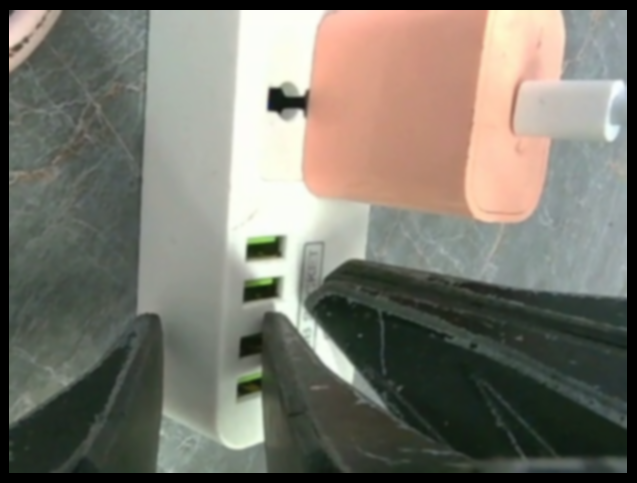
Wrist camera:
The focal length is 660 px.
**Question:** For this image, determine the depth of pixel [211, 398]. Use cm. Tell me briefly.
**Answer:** Estimated at 14.2 centimetres.

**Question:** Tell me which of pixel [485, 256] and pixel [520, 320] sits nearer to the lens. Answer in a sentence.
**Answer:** Pixel [520, 320] is closer to the camera.

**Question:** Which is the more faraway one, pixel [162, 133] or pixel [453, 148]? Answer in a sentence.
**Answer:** Pixel [162, 133], it's more distant.

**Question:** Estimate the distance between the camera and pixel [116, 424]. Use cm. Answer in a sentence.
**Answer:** I'd estimate 8.2 centimetres.

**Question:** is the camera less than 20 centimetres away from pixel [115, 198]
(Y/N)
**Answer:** Y

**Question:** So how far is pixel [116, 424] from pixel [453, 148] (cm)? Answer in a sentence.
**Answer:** It comes to 7.4 centimetres.

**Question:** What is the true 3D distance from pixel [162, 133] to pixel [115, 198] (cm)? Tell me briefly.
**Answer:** ~1.9 centimetres

